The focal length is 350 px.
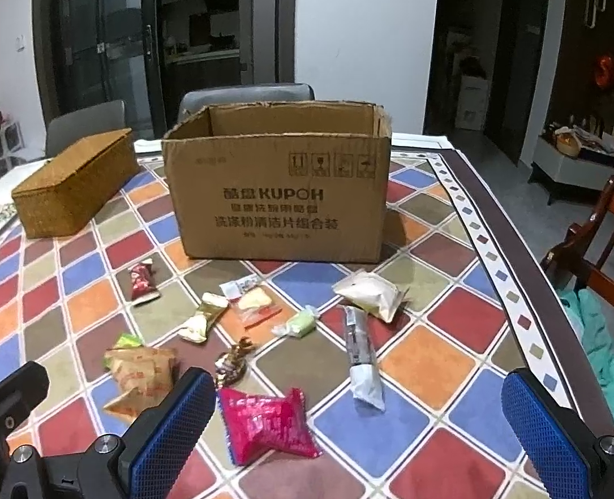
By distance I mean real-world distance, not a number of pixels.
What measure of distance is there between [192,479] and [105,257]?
0.337m

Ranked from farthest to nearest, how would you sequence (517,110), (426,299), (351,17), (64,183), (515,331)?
(517,110) > (351,17) > (64,183) > (426,299) > (515,331)

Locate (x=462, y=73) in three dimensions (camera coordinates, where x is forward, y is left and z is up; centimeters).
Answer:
(300.5, -151.8, 184.6)

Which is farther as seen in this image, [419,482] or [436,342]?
[436,342]

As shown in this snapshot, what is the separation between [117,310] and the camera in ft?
1.138

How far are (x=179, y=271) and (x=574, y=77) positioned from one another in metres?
2.680

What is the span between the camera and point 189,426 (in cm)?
9.0

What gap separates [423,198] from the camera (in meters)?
0.512

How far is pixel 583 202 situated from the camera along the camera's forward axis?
6.583 ft

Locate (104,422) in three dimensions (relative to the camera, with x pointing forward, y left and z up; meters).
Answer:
(0.237, 0.180, -0.143)

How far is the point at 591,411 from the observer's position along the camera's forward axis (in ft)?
0.666

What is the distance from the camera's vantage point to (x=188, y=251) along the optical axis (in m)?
0.404

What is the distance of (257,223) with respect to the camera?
368 mm

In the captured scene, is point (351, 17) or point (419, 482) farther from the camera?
point (351, 17)

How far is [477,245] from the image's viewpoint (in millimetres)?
409

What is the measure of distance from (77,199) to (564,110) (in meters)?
2.747

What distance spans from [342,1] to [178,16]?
2977 mm

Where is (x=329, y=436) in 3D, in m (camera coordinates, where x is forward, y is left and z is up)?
(0.230, -0.013, -0.137)

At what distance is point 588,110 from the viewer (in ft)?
5.851

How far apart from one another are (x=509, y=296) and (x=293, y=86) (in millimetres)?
723

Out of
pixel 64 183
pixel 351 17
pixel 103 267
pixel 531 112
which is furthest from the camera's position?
pixel 531 112

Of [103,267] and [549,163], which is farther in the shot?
[549,163]

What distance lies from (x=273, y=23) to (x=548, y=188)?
2127 millimetres
